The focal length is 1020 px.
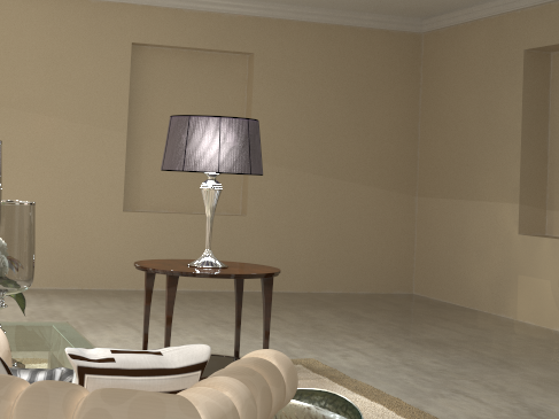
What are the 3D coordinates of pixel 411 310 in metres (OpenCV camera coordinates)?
(0.97, 0.74, 7.71)

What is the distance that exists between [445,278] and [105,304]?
2888 millimetres

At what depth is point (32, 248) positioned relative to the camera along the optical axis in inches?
121

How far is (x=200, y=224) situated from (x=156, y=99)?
1069mm

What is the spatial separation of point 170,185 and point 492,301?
265 cm

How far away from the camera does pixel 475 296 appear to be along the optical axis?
7991 millimetres

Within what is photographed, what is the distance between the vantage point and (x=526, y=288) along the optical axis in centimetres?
739

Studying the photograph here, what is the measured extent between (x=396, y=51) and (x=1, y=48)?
11.0 feet

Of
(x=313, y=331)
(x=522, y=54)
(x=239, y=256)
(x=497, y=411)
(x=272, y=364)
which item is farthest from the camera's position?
(x=239, y=256)

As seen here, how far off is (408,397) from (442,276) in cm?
396

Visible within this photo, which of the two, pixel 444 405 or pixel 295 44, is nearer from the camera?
pixel 444 405

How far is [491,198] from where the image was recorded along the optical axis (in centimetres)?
780

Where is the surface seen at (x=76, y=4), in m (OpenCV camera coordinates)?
(-1.58, -1.59, 7.72)

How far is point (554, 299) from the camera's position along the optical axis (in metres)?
7.08

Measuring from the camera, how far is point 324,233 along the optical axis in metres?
8.57

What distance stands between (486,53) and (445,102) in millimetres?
674

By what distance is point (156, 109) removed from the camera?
8.14 metres

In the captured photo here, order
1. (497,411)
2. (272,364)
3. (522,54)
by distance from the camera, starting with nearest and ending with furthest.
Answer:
1. (272,364)
2. (497,411)
3. (522,54)

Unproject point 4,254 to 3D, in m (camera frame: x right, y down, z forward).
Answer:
(-0.81, 0.13, 2.98)

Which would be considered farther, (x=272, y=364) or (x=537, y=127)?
(x=537, y=127)

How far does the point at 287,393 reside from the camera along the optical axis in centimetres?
219

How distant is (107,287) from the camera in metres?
7.92
